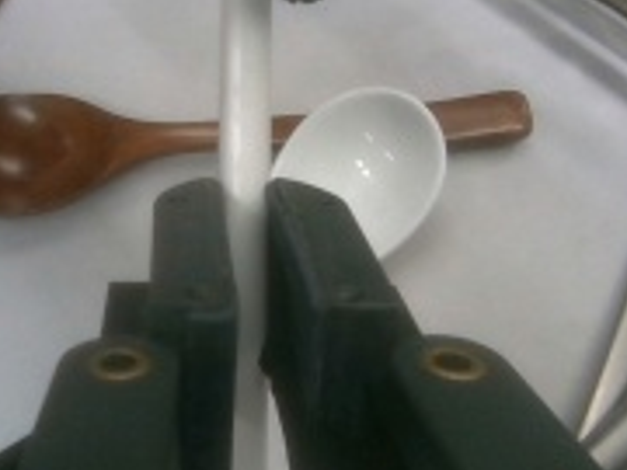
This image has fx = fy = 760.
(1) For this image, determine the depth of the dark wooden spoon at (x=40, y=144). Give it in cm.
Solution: I'd estimate 20.5 cm.
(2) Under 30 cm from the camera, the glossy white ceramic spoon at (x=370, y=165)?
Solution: yes
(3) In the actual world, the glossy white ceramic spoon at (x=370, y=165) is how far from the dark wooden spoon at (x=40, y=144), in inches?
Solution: Estimated: 3.6 in.
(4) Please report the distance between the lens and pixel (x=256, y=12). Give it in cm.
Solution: It's 8.5 cm away.
